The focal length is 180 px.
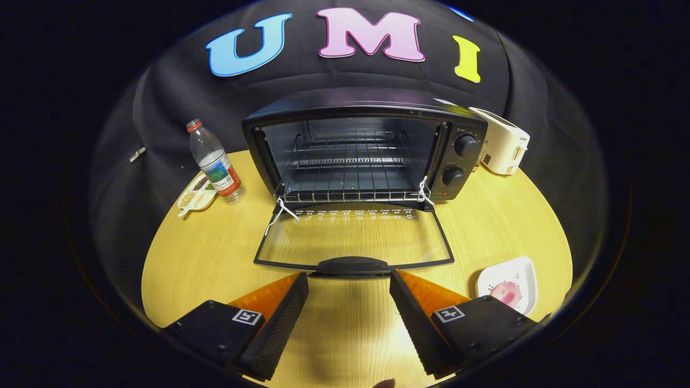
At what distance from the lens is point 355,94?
0.807 ft

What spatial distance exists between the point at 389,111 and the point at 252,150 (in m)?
0.186

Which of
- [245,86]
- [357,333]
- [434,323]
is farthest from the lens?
[245,86]

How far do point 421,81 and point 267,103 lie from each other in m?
0.533

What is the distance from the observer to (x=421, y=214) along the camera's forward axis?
0.286m

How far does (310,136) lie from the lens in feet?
1.420

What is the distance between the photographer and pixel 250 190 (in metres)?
0.378

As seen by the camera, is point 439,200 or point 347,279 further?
point 439,200

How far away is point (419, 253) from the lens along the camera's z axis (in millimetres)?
234

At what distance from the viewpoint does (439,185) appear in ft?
0.883

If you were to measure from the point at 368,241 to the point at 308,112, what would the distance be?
218mm

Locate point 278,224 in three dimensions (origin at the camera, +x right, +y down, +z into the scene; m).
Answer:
(-0.118, 0.060, 0.296)

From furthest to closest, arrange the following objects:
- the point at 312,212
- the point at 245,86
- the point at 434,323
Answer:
the point at 245,86 > the point at 312,212 > the point at 434,323

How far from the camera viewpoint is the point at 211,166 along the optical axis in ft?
0.850

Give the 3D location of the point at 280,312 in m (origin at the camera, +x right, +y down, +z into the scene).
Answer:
(-0.038, 0.077, 0.074)

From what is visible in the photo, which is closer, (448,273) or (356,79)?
(448,273)

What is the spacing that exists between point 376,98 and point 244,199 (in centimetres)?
34.7

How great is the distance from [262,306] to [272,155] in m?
0.218

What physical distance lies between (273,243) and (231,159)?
446mm

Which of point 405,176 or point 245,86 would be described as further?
point 245,86

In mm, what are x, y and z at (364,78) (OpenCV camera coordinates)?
(59, -425, 452)

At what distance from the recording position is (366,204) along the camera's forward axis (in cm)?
31.4

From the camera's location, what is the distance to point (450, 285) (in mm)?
188
